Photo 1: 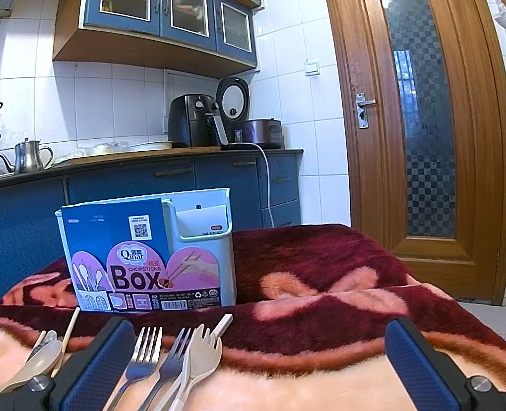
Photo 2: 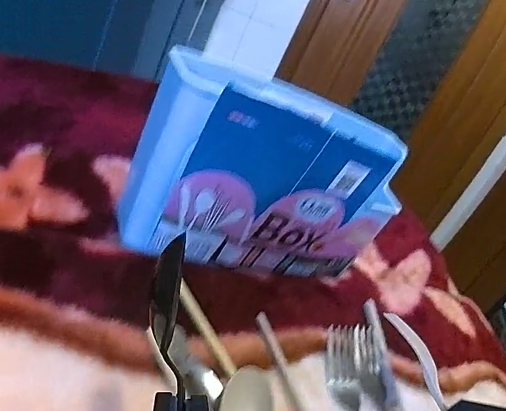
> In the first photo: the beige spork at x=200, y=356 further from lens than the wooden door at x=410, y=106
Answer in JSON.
{"answer": false}
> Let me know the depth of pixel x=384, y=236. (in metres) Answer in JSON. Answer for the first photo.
{"answer_m": 1.42}
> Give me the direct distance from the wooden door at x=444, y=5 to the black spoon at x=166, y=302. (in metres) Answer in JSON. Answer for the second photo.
{"answer_m": 1.58}
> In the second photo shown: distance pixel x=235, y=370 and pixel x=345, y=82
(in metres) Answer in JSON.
{"answer_m": 1.45}
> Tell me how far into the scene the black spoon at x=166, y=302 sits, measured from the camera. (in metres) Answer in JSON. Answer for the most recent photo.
{"answer_m": 0.12}
